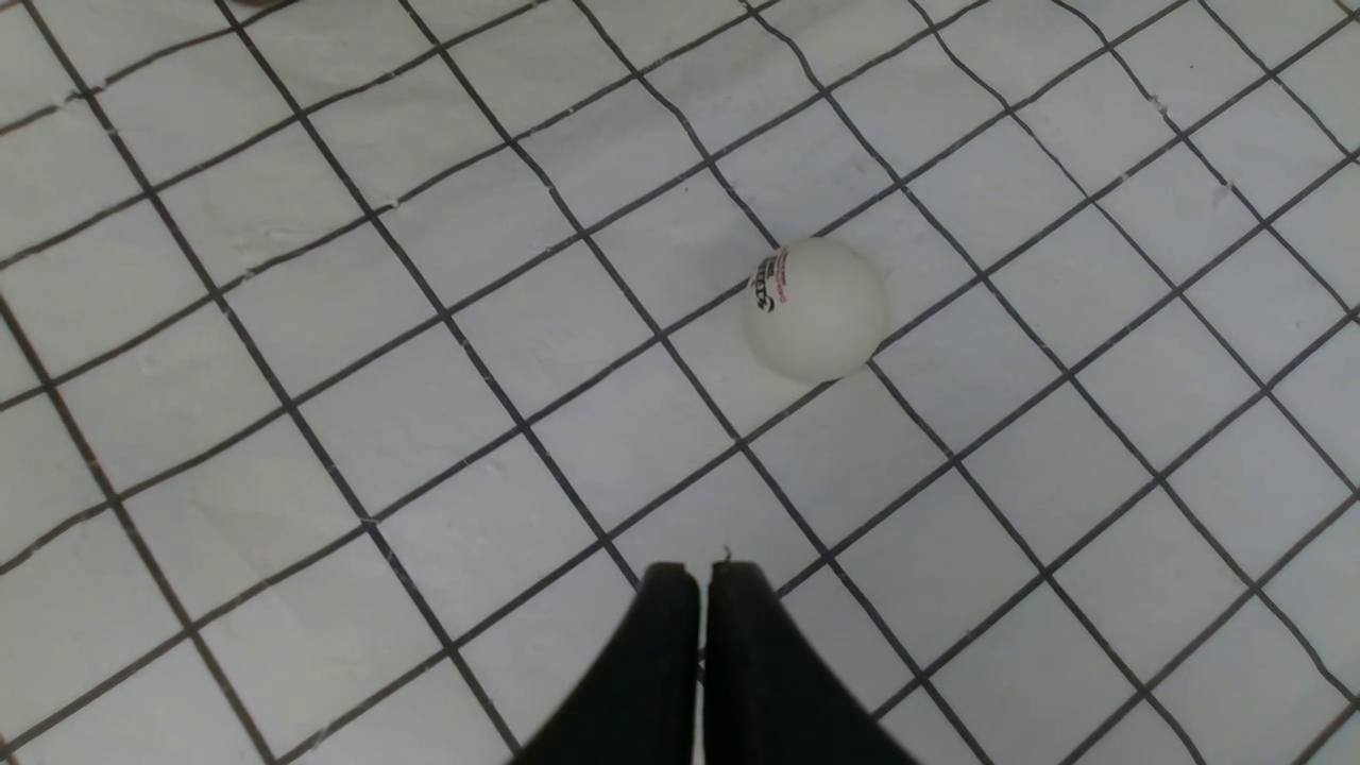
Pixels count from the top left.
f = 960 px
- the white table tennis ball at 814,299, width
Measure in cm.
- about 3.8 cm
